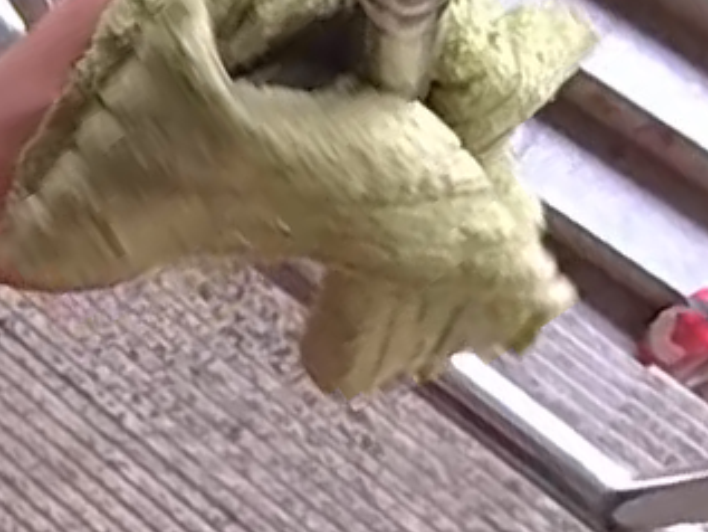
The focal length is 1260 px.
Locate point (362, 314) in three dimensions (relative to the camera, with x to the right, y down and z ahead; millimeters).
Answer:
(2, 11, 283)

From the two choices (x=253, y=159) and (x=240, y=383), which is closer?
(x=253, y=159)

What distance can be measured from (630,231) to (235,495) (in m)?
2.335

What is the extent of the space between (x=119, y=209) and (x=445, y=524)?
0.445 m

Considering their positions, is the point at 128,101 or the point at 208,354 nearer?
the point at 128,101

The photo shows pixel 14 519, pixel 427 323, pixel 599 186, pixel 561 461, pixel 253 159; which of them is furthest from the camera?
pixel 599 186

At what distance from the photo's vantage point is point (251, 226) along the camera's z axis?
0.239 m

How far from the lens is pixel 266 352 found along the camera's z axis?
0.659 m

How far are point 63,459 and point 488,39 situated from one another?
45.1 cm

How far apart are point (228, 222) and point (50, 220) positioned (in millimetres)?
34

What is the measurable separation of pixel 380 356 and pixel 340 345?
0.018 m

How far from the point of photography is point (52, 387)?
655mm

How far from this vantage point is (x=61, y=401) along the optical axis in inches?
25.75

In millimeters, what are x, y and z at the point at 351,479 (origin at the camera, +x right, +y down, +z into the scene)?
(-1, 109, 649)

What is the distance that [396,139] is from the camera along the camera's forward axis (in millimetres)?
238

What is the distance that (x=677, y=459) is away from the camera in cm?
65.6

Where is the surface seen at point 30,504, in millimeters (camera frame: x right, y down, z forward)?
(-166, 122, 644)

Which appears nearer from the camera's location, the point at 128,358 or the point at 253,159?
the point at 253,159

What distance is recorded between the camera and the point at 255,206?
23.5cm

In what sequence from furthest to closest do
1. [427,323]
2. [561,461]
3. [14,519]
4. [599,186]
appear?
[599,186], [14,519], [561,461], [427,323]

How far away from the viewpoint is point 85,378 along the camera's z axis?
656 mm

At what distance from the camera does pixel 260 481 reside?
0.649 metres
